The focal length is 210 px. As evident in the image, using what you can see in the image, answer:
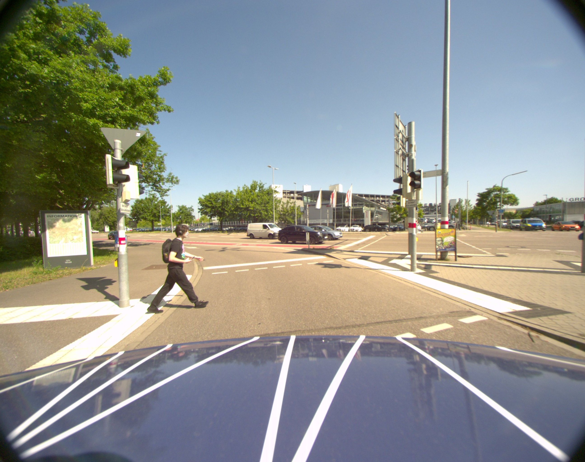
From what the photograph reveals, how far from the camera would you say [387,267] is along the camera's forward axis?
320 inches

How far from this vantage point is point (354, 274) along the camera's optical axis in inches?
281

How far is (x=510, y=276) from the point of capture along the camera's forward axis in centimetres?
599

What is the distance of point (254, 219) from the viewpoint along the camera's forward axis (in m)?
51.6

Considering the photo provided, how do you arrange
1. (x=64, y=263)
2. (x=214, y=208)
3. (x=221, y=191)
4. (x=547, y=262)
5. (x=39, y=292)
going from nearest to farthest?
(x=39, y=292), (x=547, y=262), (x=64, y=263), (x=221, y=191), (x=214, y=208)

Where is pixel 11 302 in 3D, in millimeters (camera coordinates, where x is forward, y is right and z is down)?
(4893, -6727, 1642)

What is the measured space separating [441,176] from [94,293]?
40.0ft

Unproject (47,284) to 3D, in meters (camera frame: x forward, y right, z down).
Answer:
(6.34, -7.60, 1.57)

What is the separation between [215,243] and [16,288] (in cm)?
1663

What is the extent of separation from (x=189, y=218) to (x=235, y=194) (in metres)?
28.1

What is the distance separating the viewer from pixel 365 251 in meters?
12.9

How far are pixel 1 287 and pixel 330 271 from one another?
10164mm

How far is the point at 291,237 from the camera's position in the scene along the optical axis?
17.6 meters

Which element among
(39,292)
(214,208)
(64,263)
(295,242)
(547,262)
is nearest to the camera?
(39,292)

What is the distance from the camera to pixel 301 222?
227 ft

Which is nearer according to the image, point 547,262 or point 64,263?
point 547,262

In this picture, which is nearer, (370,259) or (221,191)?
(370,259)

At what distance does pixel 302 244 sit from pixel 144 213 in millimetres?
77316

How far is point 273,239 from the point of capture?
23.8 meters

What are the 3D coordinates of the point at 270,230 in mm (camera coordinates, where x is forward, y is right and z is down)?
(23776, -2705, -361)

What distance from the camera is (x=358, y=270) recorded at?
7.90m

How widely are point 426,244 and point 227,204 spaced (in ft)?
167
